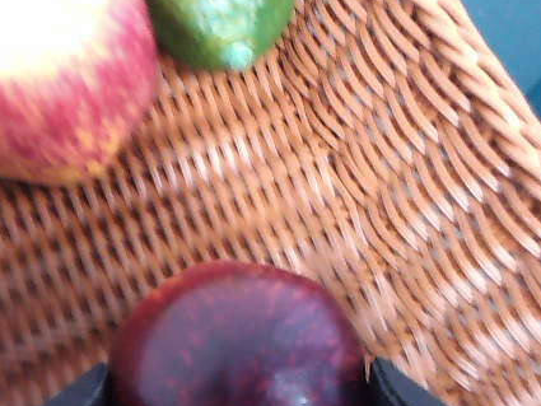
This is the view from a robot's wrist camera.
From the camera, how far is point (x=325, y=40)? About 19.5 centimeters.
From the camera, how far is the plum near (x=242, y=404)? About 9.9 centimeters.
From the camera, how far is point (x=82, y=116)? About 14.5 centimeters.
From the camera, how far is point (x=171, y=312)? About 11.1 centimeters.
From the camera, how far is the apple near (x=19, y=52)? About 13.2 centimeters.
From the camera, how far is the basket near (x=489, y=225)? About 15.9 centimeters.
